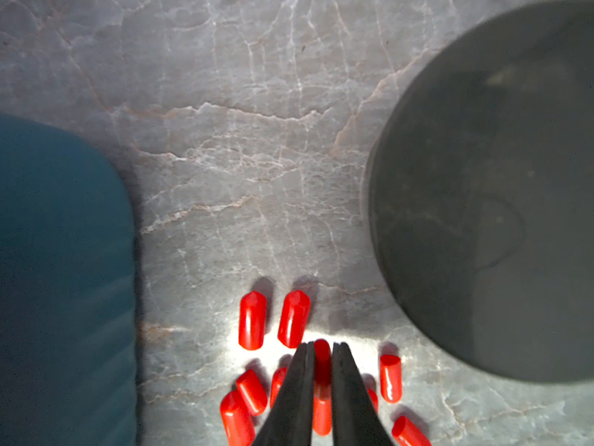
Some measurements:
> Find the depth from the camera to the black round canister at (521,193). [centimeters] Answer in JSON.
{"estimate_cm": 4.3}
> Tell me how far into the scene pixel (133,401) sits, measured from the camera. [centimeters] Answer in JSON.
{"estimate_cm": 13.1}
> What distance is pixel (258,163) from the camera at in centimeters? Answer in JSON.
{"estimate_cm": 11.4}
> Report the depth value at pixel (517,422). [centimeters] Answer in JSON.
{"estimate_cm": 10.3}
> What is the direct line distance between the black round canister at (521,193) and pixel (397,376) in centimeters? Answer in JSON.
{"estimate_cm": 9.1}
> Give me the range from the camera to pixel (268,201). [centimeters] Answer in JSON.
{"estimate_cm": 11.5}
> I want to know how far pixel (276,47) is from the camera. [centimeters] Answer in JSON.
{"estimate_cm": 10.6}
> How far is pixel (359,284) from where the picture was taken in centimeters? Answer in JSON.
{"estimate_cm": 11.0}
